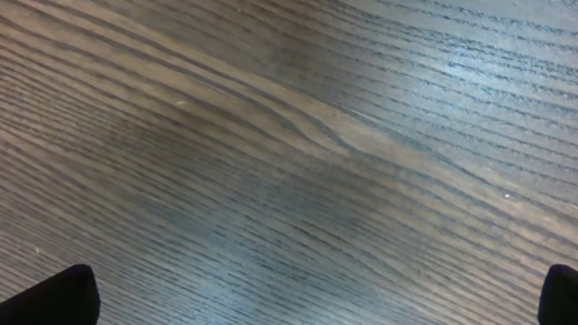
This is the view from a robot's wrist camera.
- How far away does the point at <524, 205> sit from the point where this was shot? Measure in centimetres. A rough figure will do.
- The depth is 17 centimetres.
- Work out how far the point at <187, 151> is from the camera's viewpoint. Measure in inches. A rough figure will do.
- It's about 7 inches away.
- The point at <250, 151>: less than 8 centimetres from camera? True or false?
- False
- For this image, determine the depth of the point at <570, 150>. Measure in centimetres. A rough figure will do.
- Somewhere near 17 centimetres.
